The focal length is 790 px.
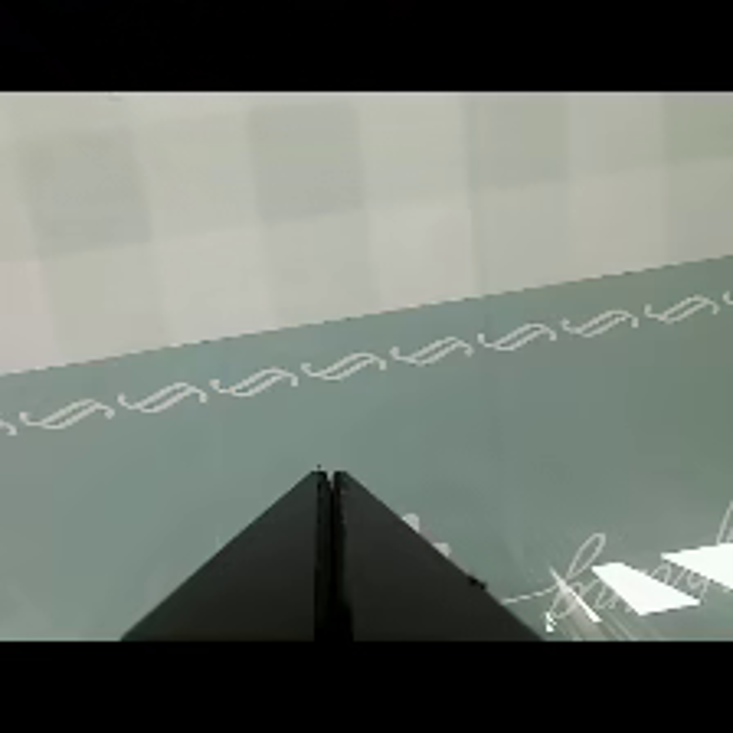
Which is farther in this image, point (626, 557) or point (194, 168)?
point (626, 557)

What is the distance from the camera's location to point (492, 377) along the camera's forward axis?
1.022ft

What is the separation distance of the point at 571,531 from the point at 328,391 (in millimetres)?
123

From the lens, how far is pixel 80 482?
0.961ft

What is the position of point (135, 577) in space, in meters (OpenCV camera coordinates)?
(-0.080, 0.077, 0.305)

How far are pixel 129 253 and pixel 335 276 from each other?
2.92 inches

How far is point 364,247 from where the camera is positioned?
291 millimetres

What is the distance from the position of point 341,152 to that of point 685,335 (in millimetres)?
159

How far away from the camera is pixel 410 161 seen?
28.6 cm

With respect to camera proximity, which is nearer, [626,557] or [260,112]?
[260,112]

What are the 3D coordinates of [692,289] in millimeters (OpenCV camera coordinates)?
(141, -36, 317)

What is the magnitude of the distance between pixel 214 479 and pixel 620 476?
169 millimetres

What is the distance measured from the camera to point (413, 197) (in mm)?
289

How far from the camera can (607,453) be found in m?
0.33

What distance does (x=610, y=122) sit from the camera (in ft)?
0.97

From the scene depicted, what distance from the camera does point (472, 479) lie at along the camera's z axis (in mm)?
320

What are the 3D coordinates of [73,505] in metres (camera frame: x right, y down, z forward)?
(-0.100, 0.047, 0.294)

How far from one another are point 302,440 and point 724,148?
199 millimetres

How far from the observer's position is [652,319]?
317mm

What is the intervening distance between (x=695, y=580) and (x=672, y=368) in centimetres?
10.0
